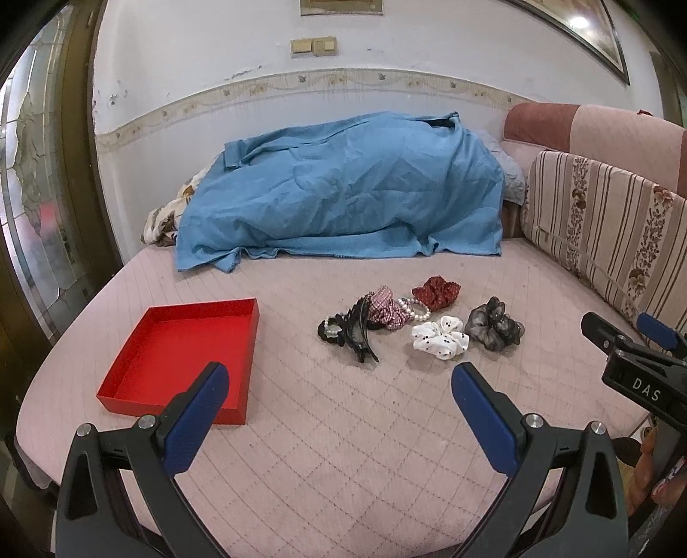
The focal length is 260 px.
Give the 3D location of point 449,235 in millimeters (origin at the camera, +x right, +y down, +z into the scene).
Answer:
(314, -154, 712)

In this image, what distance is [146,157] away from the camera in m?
0.822

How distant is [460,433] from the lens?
251 millimetres

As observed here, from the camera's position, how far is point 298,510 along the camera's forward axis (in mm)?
187

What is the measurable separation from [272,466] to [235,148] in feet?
3.211

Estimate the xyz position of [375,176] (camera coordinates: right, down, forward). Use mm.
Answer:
(90, -293, 643)

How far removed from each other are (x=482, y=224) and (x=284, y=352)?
646 mm

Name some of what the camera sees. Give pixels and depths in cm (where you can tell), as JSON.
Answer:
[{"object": "grey sheer scrunchie", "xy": [494, 324], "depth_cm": 35.7}, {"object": "pearl bracelet", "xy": [414, 310]}, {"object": "pink checked scrunchie", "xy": [384, 307], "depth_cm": 42.0}, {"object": "blue cloth", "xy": [344, 189], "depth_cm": 65.2}, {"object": "striped floral cushion", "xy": [610, 228]}, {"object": "glass door", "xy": [39, 193]}]

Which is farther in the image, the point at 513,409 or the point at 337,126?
the point at 337,126

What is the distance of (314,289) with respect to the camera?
0.542 metres

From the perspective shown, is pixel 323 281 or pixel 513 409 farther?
pixel 323 281

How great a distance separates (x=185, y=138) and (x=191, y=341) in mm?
906

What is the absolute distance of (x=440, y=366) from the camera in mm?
350

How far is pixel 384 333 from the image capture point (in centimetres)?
42.2

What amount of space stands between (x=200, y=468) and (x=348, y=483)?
0.539 feet

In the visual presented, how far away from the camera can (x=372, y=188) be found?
0.650 metres

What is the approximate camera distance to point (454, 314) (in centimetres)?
45.3

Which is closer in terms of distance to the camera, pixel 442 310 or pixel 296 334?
pixel 296 334
